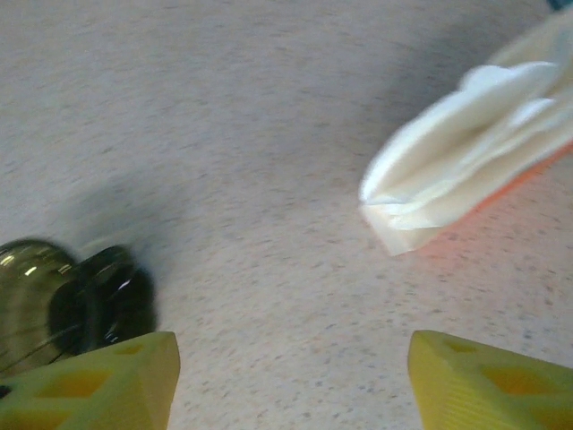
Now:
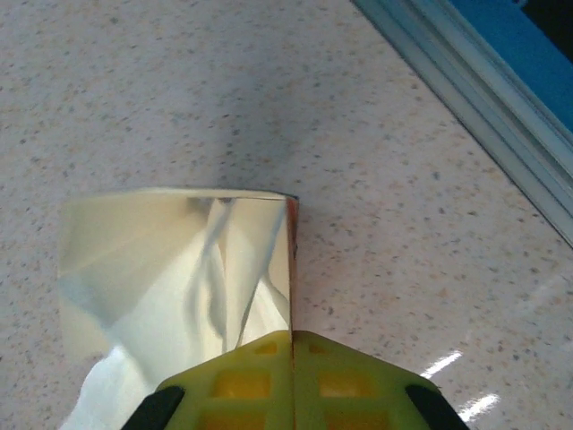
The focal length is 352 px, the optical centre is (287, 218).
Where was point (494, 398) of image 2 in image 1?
out of view
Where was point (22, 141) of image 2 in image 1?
[274, 35]
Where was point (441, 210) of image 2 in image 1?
out of view
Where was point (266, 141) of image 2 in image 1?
[461, 76]
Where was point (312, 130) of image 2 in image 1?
hidden
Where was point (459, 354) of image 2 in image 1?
out of view
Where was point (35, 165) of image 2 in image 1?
[279, 51]
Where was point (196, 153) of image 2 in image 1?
[406, 72]
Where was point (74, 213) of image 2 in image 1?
[299, 89]
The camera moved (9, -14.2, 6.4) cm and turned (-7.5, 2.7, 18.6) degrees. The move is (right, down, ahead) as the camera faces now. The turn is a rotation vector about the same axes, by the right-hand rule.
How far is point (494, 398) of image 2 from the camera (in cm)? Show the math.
In image 1: out of view, so can't triangulate
Estimated depth ≈ 17.9 cm
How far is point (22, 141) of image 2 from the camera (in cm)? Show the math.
In image 1: (274, 35)
Lens distortion: small
Corrected for the turn = (274, 35) rotated by (7.5, -2.7, -18.6) degrees = (185, -11)
Shift in x = 185 - 22 = 163 px
Pixels from centre = 185 - 287 = -102 px
Depth = (focal length · move right - pixels from centre · move ahead) / shift = (352 · 9 - (-102) · 6.4) / 163 = (3168 - (-652.8)) / 163 = 3820.8 / 163 = 23.4 cm
